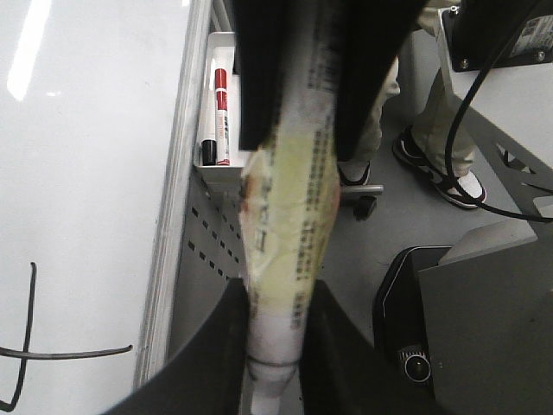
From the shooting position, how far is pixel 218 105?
20.42 inches

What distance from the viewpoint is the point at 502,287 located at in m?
0.602

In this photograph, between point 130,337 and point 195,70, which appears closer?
point 130,337

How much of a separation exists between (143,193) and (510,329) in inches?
20.85

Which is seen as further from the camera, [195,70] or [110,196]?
[195,70]

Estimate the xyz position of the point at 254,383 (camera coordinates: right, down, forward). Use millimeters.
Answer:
(-6, 48, 106)

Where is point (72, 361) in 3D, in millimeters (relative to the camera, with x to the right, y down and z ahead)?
(-112, 93, 235)

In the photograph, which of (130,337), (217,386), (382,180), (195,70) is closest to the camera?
(217,386)

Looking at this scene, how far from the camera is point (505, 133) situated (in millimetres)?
429

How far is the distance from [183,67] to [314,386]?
0.310 meters

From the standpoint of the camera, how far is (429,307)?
83.7cm

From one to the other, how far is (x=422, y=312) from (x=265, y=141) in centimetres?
90.0

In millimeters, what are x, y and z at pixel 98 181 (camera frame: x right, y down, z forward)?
(-115, -5, 275)

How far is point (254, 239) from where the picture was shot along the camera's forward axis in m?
0.102

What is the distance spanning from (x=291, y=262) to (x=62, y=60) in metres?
0.256

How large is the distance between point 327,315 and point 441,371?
79.7 cm

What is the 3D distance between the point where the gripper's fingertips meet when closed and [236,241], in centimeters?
56.3

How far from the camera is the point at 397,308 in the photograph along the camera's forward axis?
921 millimetres

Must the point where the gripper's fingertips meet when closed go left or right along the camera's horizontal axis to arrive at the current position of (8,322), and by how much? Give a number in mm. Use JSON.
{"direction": "left", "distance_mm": 137}

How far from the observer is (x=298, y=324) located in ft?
0.333

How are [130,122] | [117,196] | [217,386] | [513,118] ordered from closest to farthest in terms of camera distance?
[217,386]
[117,196]
[130,122]
[513,118]

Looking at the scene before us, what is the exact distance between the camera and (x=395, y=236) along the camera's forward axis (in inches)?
44.69

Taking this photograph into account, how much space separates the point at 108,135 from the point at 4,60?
0.071 metres

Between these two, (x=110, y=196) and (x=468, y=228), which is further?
(x=468, y=228)

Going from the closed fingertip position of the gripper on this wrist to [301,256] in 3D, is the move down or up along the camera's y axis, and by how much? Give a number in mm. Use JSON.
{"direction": "up", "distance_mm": 18}

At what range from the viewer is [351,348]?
80 mm

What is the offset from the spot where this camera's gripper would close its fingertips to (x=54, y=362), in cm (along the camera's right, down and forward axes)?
(-11.8, 5.9, 11.2)
